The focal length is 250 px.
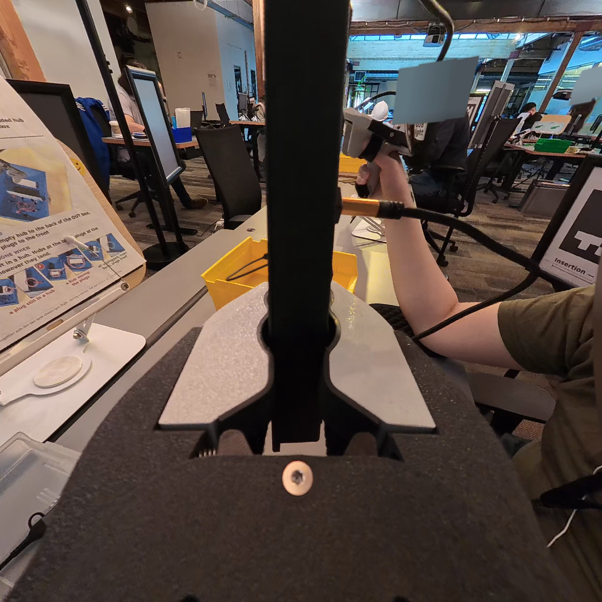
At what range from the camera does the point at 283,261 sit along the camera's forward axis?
0.257 ft

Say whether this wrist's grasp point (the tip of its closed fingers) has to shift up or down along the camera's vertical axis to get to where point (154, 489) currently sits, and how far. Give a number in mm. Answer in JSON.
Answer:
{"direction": "down", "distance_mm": 44}

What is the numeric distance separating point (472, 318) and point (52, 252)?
0.66m

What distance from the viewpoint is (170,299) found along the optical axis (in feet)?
1.97

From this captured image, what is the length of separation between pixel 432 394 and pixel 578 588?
0.45 m

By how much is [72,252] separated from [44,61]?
17.550 ft

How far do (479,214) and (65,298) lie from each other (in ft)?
13.82

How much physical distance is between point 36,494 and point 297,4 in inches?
19.09

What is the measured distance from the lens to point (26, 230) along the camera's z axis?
0.31 metres

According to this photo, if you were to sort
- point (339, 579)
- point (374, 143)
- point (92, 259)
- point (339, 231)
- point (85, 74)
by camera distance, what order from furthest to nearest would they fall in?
1. point (85, 74)
2. point (339, 231)
3. point (374, 143)
4. point (92, 259)
5. point (339, 579)

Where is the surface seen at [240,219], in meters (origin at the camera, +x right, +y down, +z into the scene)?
(-0.316, -0.425, 1.308)

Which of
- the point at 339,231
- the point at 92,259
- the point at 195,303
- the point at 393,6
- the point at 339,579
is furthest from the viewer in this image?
the point at 393,6

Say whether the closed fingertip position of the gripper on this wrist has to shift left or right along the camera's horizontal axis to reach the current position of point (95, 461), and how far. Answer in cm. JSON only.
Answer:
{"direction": "left", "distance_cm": 4.3}

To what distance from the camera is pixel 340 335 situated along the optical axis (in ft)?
0.30

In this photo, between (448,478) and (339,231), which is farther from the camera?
(339,231)

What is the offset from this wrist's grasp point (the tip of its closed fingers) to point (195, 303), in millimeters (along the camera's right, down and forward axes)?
(-248, 13, 453)

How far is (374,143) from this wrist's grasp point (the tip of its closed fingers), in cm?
38.2

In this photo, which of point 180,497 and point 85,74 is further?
point 85,74

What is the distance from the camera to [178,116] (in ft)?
6.68

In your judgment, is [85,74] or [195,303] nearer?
[195,303]

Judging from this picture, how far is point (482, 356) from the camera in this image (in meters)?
0.44

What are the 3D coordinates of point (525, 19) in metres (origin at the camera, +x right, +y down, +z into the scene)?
(3.882, -4.858, 4.365)

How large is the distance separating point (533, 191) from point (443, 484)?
470.2 cm

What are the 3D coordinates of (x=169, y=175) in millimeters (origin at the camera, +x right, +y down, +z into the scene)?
(-473, -452, 909)

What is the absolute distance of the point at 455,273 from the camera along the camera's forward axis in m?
2.14

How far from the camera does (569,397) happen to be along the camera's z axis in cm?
35.4

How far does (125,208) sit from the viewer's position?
3.14 metres
